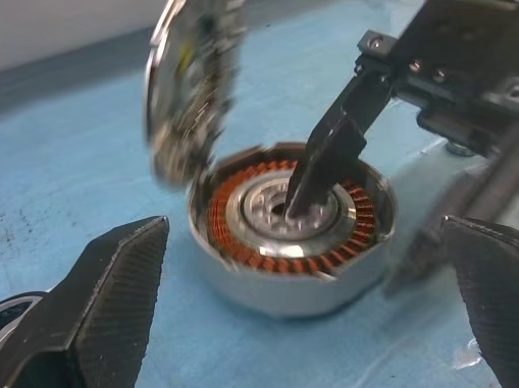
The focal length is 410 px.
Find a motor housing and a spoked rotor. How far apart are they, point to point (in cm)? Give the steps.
Motor housing: pixel (279, 297), depth ≈ 16.0 cm
Spoked rotor: pixel (189, 67), depth ≈ 14.3 cm
Offset in the image plane ≈ 9.2 cm
Depth offset = 16.0 - 14.3 = 1.7 cm
Total distance = √(offset in the image plane² + depth offset²) = √(9.2² + 1.7²) = 9.4 cm
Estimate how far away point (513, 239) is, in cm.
8.0
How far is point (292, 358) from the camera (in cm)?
15.7
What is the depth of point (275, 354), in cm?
15.9
